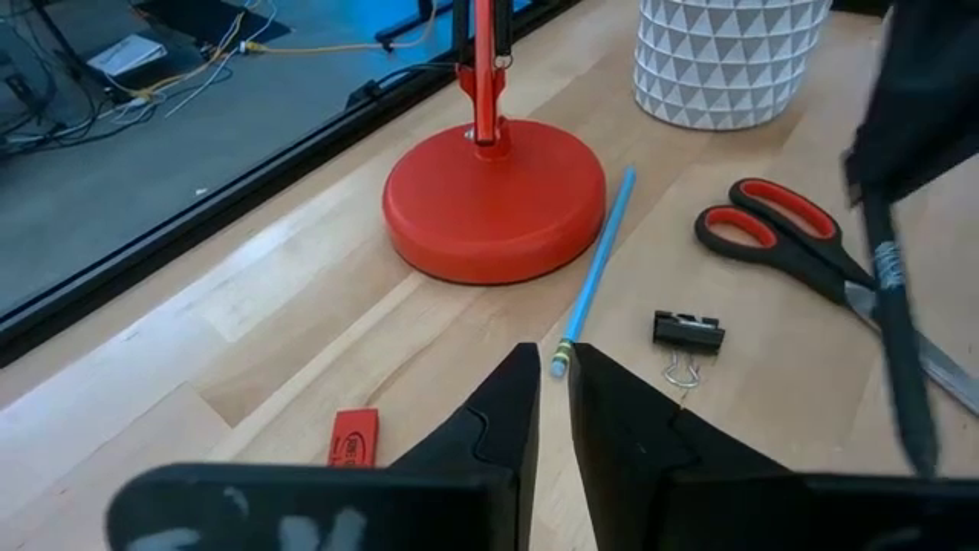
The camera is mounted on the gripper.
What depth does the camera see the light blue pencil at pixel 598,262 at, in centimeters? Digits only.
28.9

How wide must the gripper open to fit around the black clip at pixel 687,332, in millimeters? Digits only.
19

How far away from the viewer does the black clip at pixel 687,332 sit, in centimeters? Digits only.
24.6

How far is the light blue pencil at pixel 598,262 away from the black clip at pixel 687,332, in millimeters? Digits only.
67

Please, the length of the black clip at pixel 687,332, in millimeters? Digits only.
33

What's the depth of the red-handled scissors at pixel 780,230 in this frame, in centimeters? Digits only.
29.2

